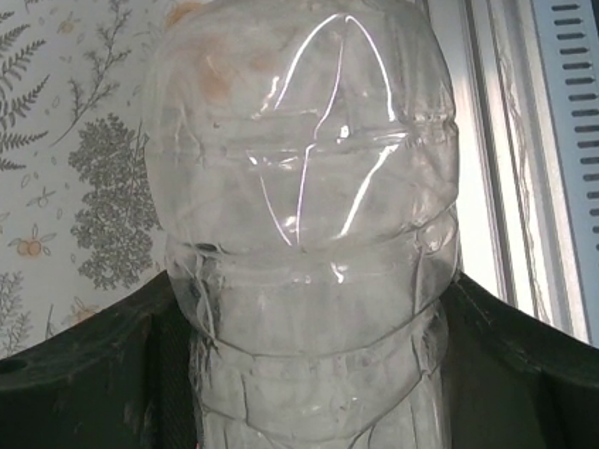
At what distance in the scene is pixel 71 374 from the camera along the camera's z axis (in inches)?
2.86

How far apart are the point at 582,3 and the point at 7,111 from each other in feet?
1.351

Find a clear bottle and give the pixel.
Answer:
(306, 180)

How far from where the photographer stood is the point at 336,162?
0.293 feet

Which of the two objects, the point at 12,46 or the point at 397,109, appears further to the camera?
the point at 12,46

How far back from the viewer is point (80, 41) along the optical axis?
401 mm

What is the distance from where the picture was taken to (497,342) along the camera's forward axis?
86 mm

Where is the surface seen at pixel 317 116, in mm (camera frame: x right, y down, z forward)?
(3, -17, 89)

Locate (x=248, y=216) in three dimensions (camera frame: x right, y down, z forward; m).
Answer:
(-0.008, -0.001, 0.092)

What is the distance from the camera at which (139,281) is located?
0.363 metres

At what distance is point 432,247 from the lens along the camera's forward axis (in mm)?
102

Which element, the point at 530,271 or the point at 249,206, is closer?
the point at 249,206

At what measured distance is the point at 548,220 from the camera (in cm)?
34.3

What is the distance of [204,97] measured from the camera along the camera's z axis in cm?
9.2

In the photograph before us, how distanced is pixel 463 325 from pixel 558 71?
0.324m

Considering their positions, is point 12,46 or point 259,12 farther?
point 12,46

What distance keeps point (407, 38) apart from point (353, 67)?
0.51 inches
